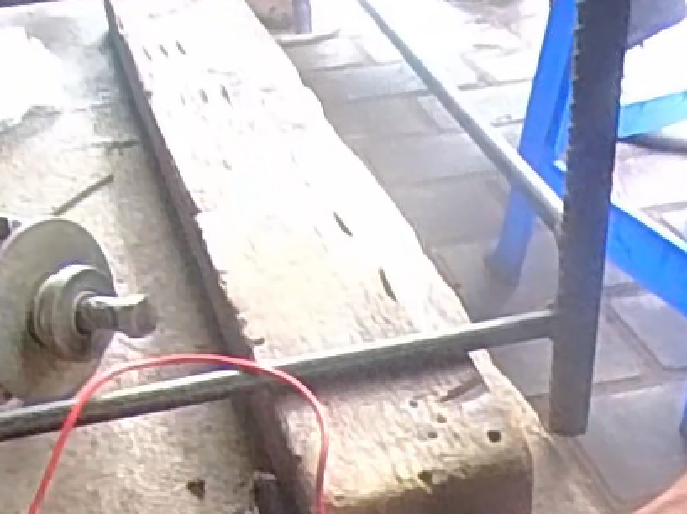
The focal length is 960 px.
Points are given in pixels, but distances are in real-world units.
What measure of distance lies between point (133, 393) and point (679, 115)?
778 mm

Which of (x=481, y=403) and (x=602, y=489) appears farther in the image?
(x=602, y=489)

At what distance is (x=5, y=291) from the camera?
482mm

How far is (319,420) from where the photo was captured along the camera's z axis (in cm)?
40.5

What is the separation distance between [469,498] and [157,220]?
14.45 inches

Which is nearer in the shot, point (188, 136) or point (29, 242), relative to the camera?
point (29, 242)

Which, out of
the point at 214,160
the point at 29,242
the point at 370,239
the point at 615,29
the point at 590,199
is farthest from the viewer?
the point at 214,160

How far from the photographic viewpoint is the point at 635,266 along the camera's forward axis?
0.748m

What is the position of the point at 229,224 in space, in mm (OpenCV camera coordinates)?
(-65, -19, 550)

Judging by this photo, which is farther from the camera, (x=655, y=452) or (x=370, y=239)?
(x=655, y=452)

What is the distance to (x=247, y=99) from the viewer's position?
0.717m

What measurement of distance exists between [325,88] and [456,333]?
984 mm

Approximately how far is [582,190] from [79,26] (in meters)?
0.823

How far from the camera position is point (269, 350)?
1.505ft

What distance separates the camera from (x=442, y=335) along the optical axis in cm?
44.4

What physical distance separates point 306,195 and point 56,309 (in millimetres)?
173

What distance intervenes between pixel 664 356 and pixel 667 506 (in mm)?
591

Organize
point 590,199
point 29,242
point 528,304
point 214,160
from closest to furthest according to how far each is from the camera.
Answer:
1. point 590,199
2. point 29,242
3. point 214,160
4. point 528,304

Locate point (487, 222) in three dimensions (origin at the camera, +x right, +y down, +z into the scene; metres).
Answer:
(0.158, -0.038, 1.069)

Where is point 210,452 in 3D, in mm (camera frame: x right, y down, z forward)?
(-68, 100, 486)

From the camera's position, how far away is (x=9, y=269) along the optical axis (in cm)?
48.2

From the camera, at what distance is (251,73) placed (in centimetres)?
77.4

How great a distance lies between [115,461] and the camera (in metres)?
0.484
